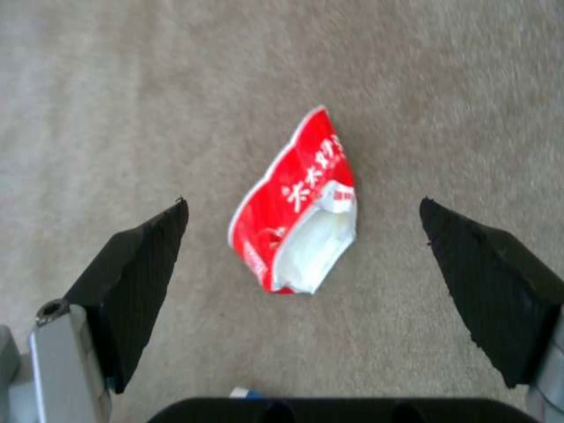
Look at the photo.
### Let me know whether the crushed red-white cup at pixel [297, 206] is farther from the camera than 150 mm.
[1] Yes
[2] No
1

### Let me know whether the point at [526, 76] is farther from the camera than 190 mm.
[1] Yes
[2] No
1

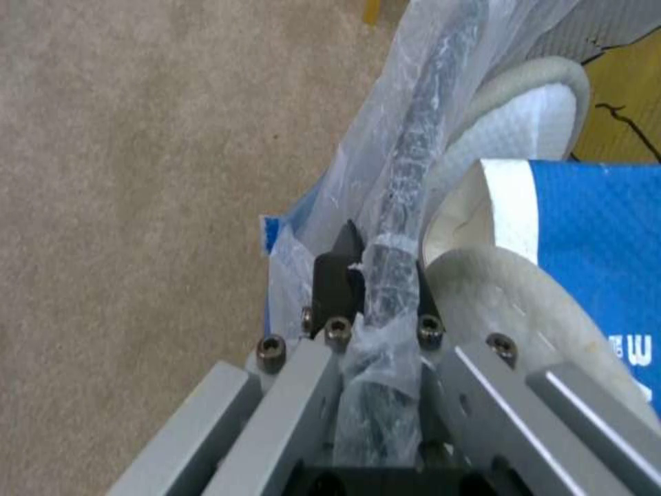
### Let me know whether the point at [73, 56] is farther from the camera than 700 mm.
[1] Yes
[2] No
2

### Let me know whether the point at [75, 446] is farther from the camera than 140 mm.
[1] No
[2] Yes
2

